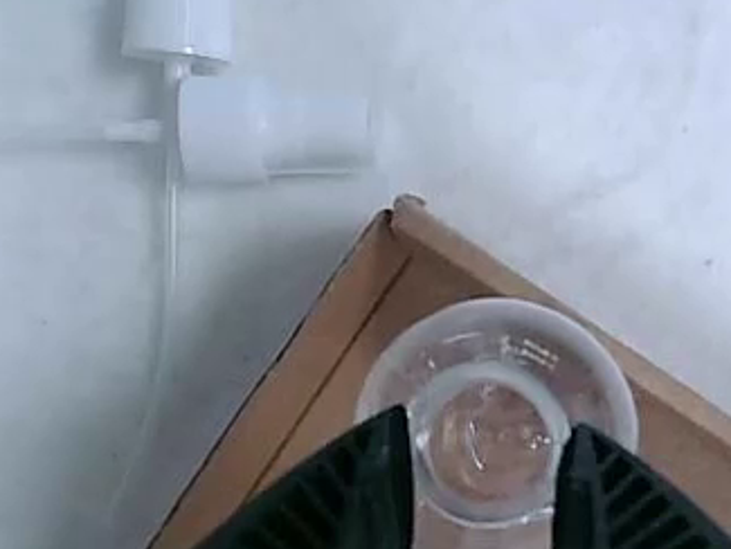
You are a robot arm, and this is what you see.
1. Find which of the surface at (x=698, y=354) and the surface at (x=356, y=464) lies farther from the camera.
[A] the surface at (x=356, y=464) [B] the surface at (x=698, y=354)
B
2. Need depth of the surface at (x=307, y=417) from the camera.
[A] 22.9 centimeters [B] 12.1 centimeters
A
3. camera to the surface at (x=313, y=426) distance pls
[A] 16.0 centimeters [B] 22.8 centimeters [C] 11.2 centimeters [D] 7.9 centimeters
B
